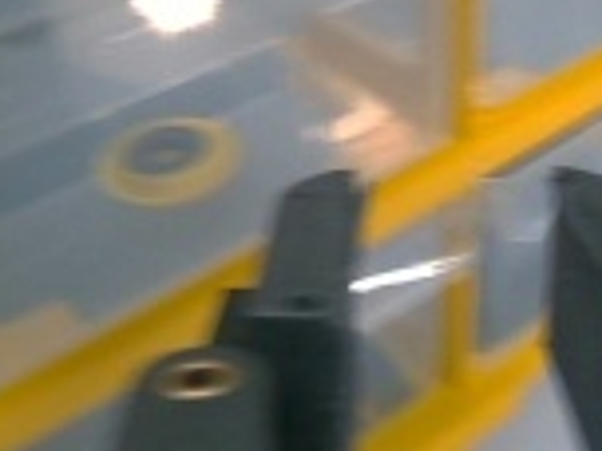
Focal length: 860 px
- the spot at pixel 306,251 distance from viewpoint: 9.2 centimetres.
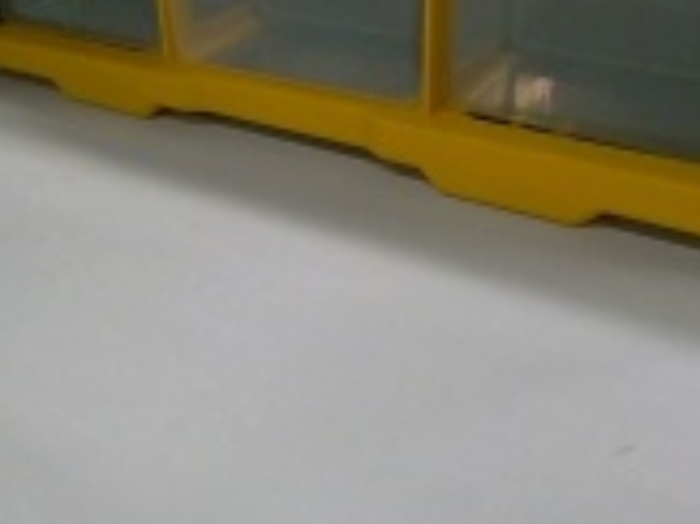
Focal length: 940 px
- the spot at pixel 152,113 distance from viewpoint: 40.3 centimetres.
